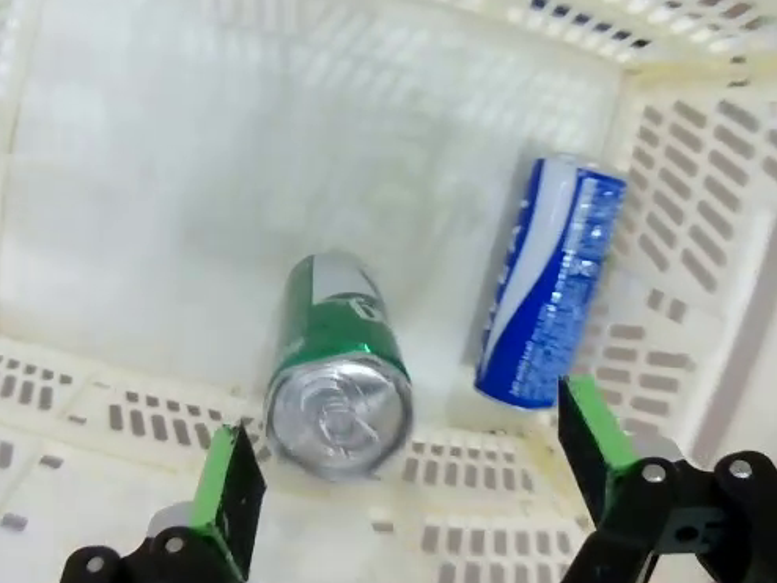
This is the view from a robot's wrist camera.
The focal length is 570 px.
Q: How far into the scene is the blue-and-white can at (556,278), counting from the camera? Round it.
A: Approximately 28 cm.
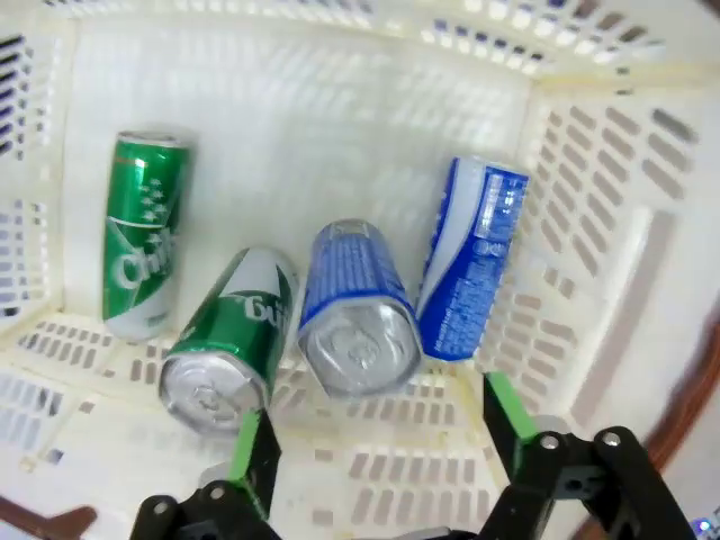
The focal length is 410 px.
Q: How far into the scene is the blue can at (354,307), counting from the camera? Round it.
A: Approximately 15 cm.
